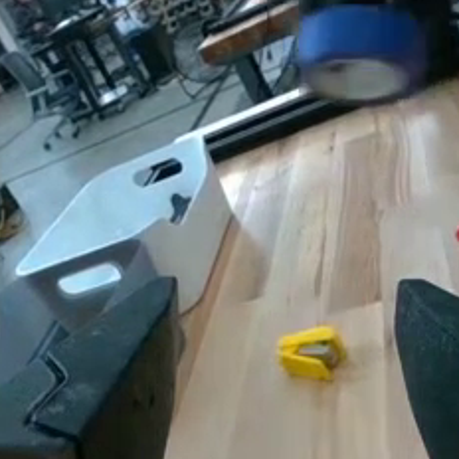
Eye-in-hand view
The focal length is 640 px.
Query: need width of the blue tape roll
Tell me briefly.
Result: Maybe 6.4cm.
Query: What's the z-distance of the blue tape roll from the camera? Tell me briefly.
Result: 30.9cm from the camera.
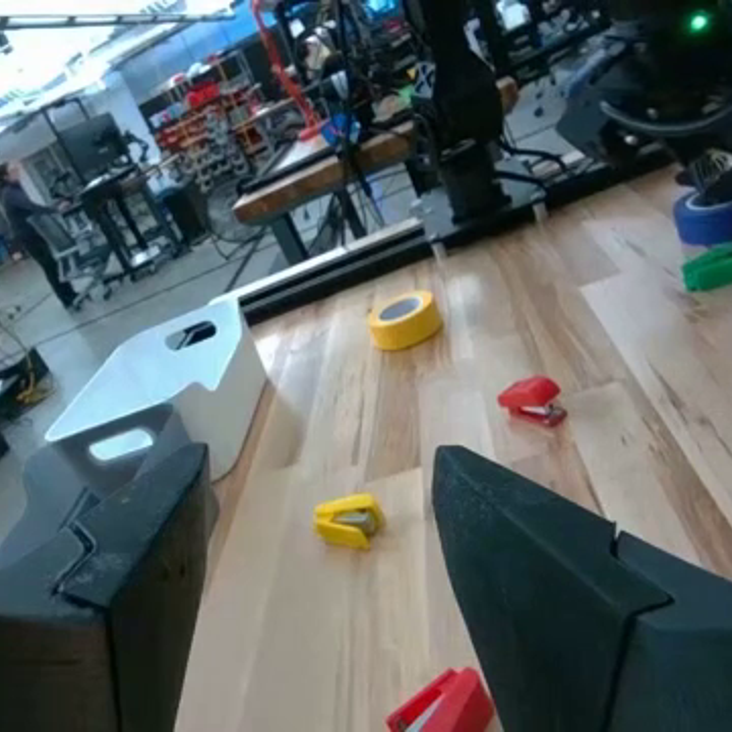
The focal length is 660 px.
Query: need width of the yellow roll near (x=401, y=318)
Tell me briefly.
Result: Maybe 5.9cm.
Query: What's the z-distance of the blue tape roll near (x=718, y=224) from the camera? Tell me briefly.
Result: 47.0cm from the camera.
